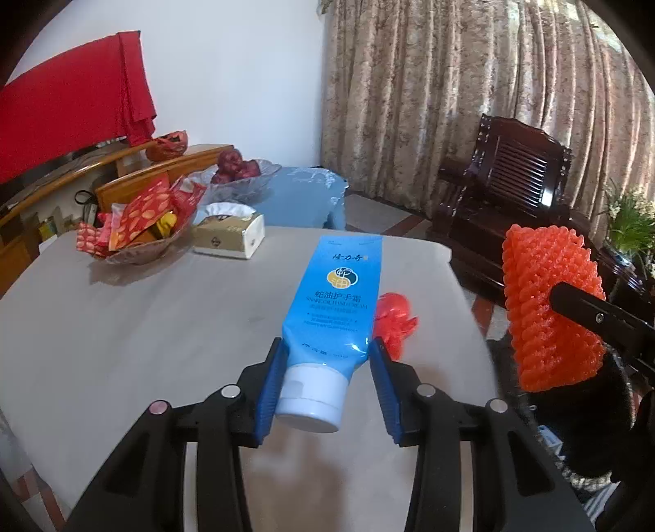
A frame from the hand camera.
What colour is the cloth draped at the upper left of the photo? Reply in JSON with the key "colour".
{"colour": "red"}
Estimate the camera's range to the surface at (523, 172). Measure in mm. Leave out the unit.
1146
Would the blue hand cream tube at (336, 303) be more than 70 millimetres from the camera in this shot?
yes
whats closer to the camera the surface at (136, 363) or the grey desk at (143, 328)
surface at (136, 363)
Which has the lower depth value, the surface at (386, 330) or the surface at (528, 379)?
surface at (528, 379)
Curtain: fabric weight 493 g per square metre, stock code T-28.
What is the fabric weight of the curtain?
The curtain's fabric weight is 493 g per square metre.
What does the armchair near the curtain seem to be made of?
Dark polished wood
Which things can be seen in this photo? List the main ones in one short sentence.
There is a tube, a tissue packet, a basket of red packages, a bowl of fruit, a covered table, a chair, a curtain, a plant and a black gripper.
